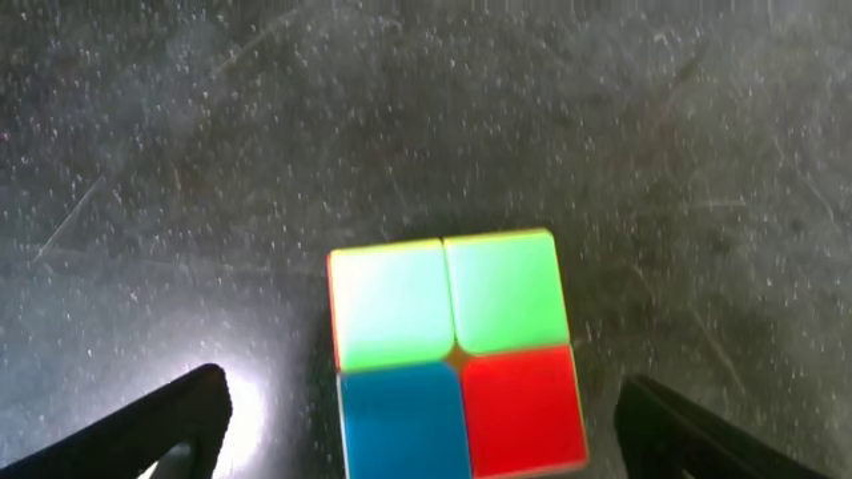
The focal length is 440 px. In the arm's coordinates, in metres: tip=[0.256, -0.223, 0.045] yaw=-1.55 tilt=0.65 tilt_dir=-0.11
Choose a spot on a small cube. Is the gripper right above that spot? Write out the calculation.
Small cube: at (453, 353)
Where the gripper would land: (425, 377)
Gap right in the image ≈ 0.004 m
Gap up in the image ≈ 0.007 m
Image right, in the arm's axes = (cos(yaw), sin(yaw)) = (cos(-1.55), sin(-1.55)) = (0.021, -1.000)
Image up, in the arm's axes = (-sin(yaw), cos(yaw)) = (1.000, 0.021)
Move = gap right × image right + gap up × image up = 0.004 × (0.021, -1.000) + 0.007 × (1.000, 0.021) = (0.007, -0.004) m
Goal = tip + move = (0.256, -0.223) + (0.007, -0.004) = (0.263, -0.227) m
Distance to move = √(0.007² + (-0.004)²) = 0.008 m
Lined up (within 0.02 m)? 0.008 < 0.02, so yes
